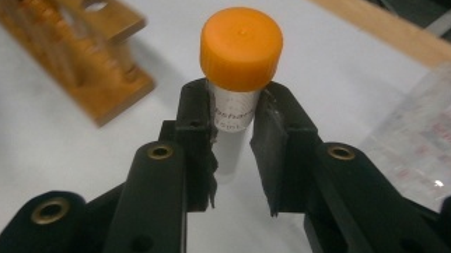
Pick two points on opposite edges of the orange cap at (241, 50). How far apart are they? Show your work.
True size ≈ 1.9 cm
Endpoints: (241, 7), (241, 91)
Size in the image = 91 - 7 = 84 px
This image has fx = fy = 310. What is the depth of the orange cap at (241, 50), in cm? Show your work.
Distance from the camera = focal length * true size / size in the image = 310 * 1.9 / 84 = 7.0 cm
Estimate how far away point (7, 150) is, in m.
0.26
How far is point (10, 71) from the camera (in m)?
0.31
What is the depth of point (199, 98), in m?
0.08
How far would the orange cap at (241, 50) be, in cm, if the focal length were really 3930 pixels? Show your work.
Distance from the camera = focal length * true size / size in the image = 3930 * 1.9 / 84 = 88.9 cm
